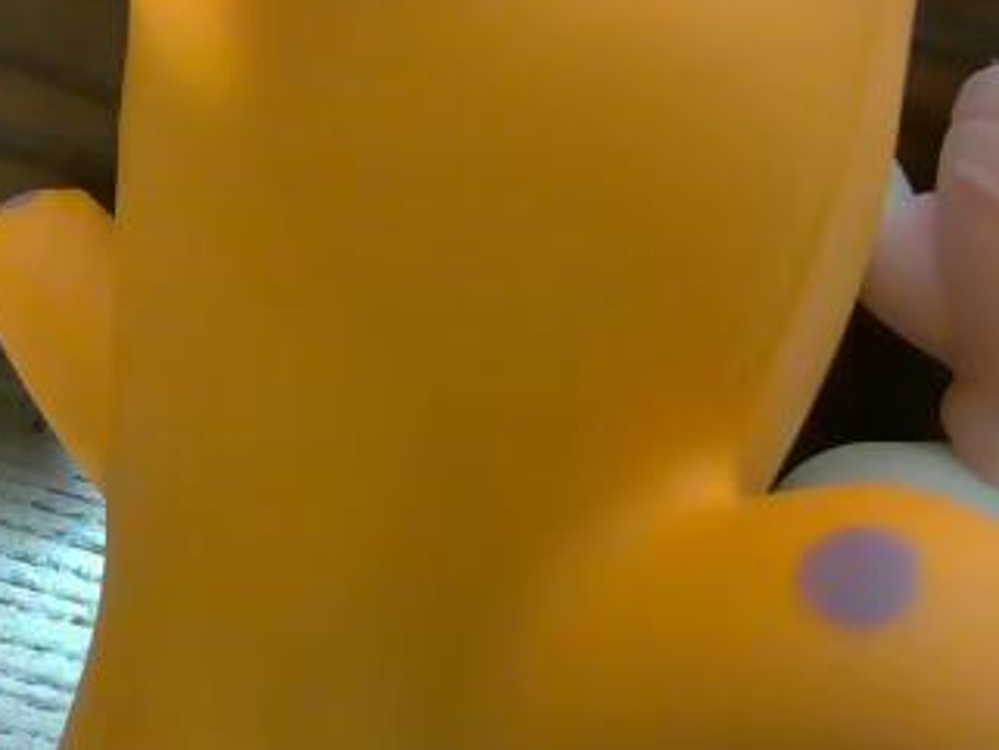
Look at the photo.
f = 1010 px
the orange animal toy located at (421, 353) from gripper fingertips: 3 cm
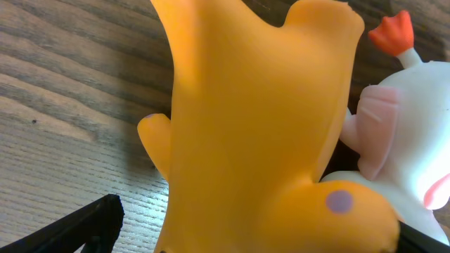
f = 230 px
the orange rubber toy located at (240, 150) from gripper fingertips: 4 cm
